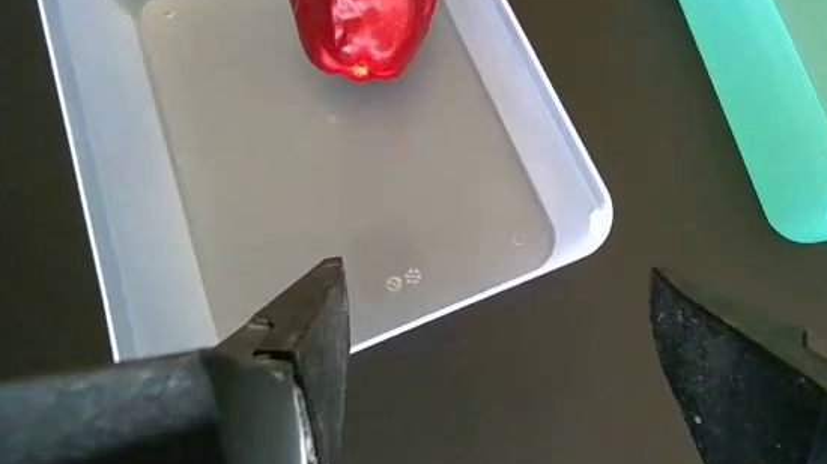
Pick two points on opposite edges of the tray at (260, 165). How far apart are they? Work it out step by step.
Real size ≈ 19.7 cm
Opposite edges: (73, 151), (573, 131)
Size in pixels = √((573 - 73)² + (151 - 131)²) = 500 px
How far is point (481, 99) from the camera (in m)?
0.28
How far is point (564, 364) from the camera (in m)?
0.24
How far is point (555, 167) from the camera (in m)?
0.23
